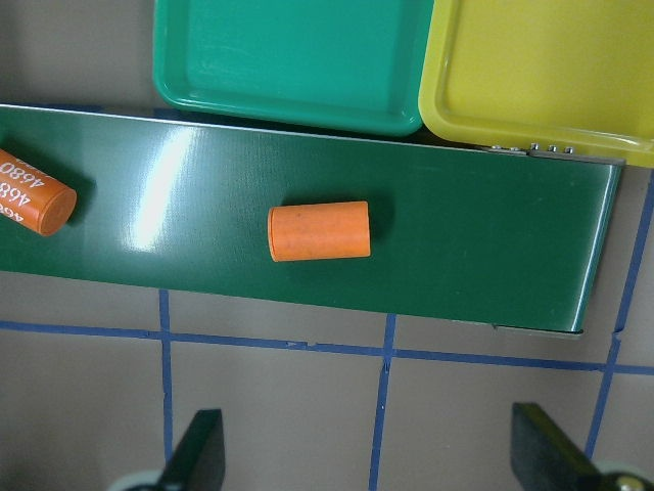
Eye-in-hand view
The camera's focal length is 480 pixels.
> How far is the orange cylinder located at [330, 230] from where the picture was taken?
Approximately 376 millimeters
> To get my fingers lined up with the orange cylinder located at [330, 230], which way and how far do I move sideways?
Left: 11 millimeters
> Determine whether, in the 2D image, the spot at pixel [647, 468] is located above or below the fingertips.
Below
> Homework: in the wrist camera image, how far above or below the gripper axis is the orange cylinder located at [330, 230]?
Up: 45 millimeters
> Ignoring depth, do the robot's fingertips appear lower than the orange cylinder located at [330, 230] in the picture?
Yes
